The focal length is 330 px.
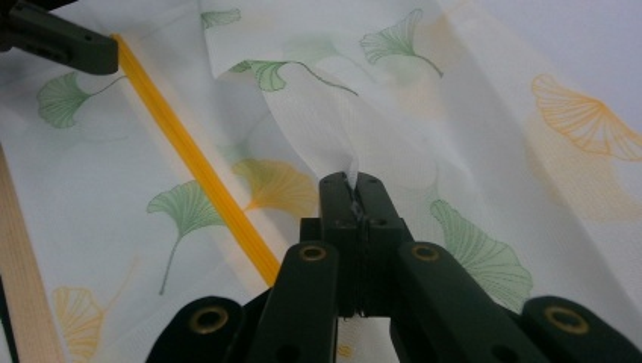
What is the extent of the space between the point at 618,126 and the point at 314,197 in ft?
0.557

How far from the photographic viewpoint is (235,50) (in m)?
0.235

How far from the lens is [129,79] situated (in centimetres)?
23.0

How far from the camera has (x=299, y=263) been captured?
0.070 metres

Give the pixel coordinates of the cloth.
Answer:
[333, 144]

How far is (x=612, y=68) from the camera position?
0.197 meters

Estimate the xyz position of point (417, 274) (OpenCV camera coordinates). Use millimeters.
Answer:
(20, 19, 67)

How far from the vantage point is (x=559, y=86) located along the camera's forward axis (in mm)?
194

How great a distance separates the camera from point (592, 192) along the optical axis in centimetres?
16.1

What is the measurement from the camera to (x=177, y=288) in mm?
159

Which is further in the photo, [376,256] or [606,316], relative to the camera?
[606,316]

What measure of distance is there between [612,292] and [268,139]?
18.0cm

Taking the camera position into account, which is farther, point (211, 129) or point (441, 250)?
point (211, 129)

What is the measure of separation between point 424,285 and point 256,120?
0.534 ft

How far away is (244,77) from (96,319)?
161 mm

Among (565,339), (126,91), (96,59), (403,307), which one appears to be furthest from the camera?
(126,91)

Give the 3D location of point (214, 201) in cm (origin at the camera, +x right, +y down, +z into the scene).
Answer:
(-5.8, 1.1, 17.9)

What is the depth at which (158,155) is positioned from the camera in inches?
7.83
